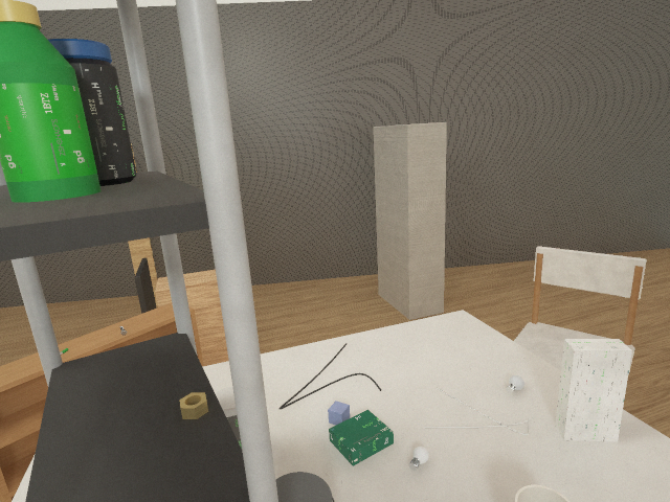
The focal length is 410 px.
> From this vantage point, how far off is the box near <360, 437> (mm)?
Roughly 694 millimeters
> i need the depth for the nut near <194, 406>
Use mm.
Roughly 417 millimeters
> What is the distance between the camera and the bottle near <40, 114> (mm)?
Roughly 291 millimeters
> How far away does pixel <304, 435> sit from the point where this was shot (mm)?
Roughly 745 millimeters
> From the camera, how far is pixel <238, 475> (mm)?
Roughly 346 millimeters
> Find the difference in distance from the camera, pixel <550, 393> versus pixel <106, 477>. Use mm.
Roughly 464 millimeters
